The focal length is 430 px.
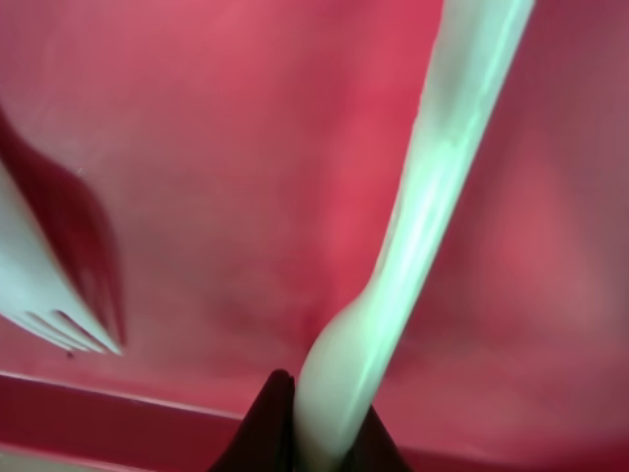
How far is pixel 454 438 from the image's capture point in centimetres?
11.5

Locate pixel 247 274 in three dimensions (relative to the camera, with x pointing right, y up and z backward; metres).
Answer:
(-0.015, -0.009, -0.095)

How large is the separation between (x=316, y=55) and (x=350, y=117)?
0.011 metres

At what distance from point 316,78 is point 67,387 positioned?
120mm

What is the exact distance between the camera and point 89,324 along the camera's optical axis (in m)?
0.106

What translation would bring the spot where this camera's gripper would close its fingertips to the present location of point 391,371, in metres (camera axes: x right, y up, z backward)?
(0.019, 0.001, -0.010)

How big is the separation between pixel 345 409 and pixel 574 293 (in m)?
0.052

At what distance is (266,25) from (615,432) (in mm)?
123

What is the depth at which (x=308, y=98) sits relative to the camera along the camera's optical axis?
0.239 ft

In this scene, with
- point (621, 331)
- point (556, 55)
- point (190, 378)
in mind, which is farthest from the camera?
point (190, 378)

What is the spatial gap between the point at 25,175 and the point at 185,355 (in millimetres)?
57

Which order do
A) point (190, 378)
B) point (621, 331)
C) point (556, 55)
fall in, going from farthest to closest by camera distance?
point (190, 378), point (621, 331), point (556, 55)

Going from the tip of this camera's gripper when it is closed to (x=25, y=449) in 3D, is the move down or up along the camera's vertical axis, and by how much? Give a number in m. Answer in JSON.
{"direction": "down", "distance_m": 0.027}

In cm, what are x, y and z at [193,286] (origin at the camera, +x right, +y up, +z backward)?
(-2.8, -1.2, -9.9)

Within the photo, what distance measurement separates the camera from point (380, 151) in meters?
0.074

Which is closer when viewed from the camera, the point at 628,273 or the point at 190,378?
the point at 628,273

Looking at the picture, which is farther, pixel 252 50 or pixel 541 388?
pixel 541 388

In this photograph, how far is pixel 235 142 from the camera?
79 millimetres

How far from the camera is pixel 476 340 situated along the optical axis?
0.096 m

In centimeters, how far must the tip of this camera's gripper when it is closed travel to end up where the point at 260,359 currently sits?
2.0

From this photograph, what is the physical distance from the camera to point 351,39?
6.7 cm

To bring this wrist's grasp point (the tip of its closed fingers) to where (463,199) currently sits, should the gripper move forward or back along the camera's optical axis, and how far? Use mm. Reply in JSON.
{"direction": "back", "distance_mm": 19}

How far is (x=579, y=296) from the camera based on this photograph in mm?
86

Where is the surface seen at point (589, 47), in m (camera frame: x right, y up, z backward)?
(0.040, 0.028, -0.062)

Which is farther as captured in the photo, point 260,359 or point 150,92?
point 260,359

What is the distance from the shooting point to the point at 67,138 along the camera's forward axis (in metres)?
0.083

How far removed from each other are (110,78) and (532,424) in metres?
0.124
